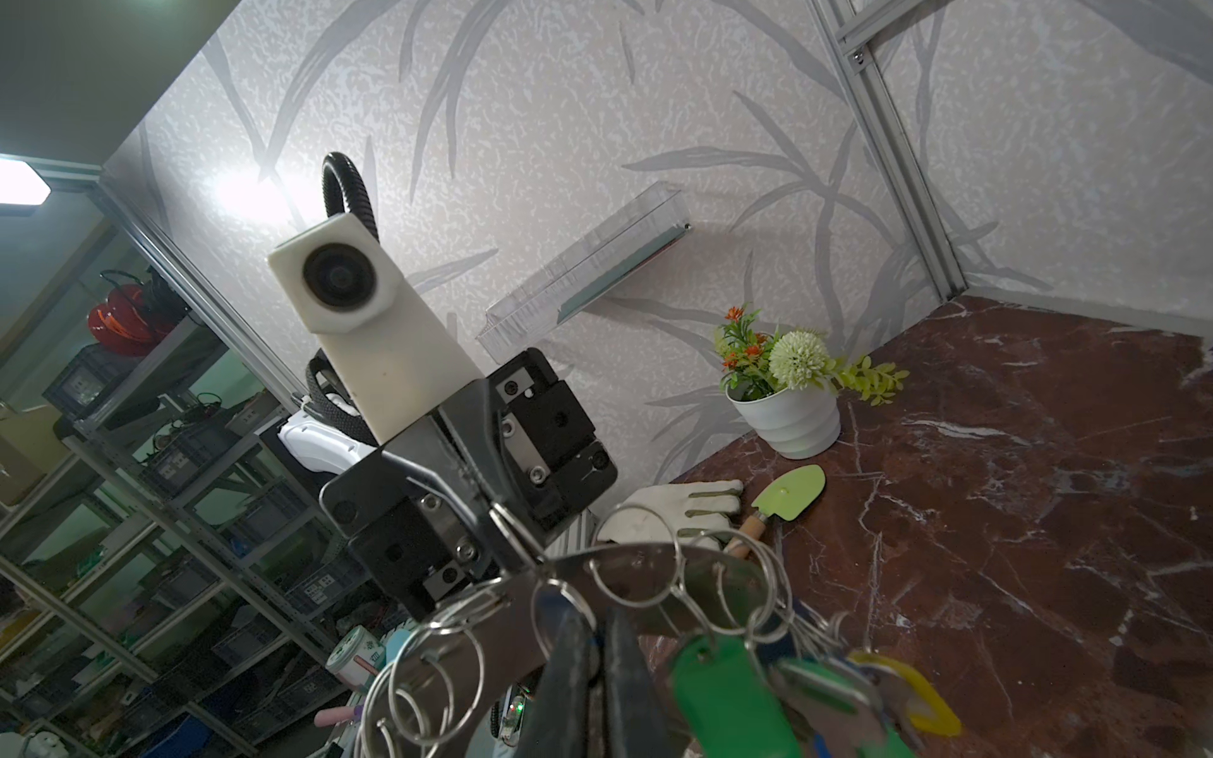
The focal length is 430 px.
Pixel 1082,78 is 23.2 centimeters above the table.
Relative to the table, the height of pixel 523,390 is 36.2 centimeters.
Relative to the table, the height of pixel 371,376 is 40.5 centimeters.
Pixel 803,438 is 3.6 centimeters above the table.
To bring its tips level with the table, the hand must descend 33.4 centimeters.
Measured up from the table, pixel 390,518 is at 36.2 centimeters.
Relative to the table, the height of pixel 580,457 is 32.9 centimeters.
